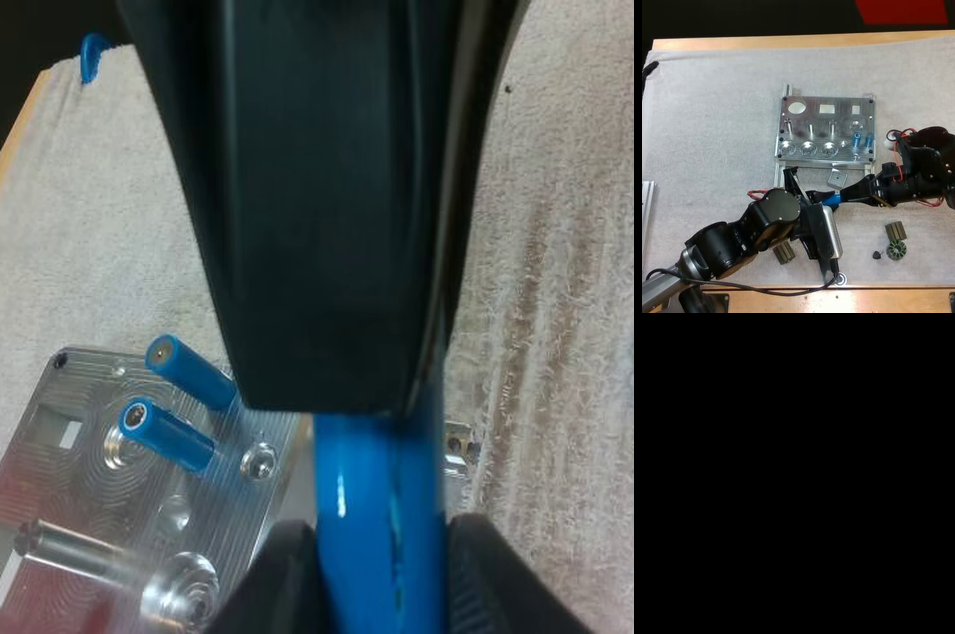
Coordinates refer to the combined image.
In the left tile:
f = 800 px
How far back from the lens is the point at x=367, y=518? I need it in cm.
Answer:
9.1 centimetres.
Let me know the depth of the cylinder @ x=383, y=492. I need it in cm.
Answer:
9.0 centimetres.
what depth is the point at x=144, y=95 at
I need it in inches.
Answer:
26.4 inches.
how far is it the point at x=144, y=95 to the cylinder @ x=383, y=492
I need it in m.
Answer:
0.631 metres.
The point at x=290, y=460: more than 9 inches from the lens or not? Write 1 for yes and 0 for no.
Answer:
1
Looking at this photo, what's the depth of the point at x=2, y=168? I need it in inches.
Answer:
28.7 inches.
